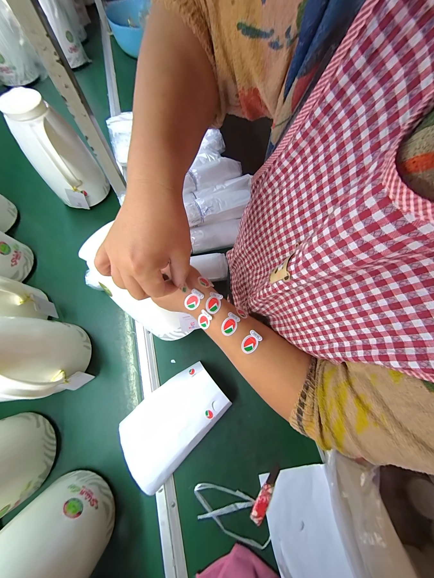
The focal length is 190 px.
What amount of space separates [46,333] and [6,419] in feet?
0.67

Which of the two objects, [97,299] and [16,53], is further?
[16,53]

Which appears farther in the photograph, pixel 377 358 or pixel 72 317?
pixel 72 317

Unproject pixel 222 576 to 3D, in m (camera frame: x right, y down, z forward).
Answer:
(0.011, 0.542, 0.364)

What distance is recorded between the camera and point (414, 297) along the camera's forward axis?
13.4 centimetres

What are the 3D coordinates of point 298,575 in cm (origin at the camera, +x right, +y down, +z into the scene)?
(15.4, 54.1, 36.4)

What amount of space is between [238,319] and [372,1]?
0.28m

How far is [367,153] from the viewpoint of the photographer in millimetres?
150

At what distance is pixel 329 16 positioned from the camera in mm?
140

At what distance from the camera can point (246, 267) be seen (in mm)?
339

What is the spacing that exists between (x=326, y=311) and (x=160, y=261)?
0.17 m

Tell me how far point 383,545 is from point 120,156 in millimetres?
1141

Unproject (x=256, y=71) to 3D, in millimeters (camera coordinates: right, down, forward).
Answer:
(39, -211, 187)

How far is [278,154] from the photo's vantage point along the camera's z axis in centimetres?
23.6

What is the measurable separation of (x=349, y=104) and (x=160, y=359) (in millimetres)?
539

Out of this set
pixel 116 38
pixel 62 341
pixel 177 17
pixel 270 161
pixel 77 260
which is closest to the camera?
pixel 177 17

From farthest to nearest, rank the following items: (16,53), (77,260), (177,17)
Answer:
(16,53) → (77,260) → (177,17)

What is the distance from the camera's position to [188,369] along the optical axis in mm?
477

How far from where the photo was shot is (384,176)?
0.363 feet

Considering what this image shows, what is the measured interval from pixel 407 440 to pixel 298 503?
0.42 metres

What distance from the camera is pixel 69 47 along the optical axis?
2.862 feet

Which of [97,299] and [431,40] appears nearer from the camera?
[431,40]

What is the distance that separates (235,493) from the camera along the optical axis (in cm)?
41.1
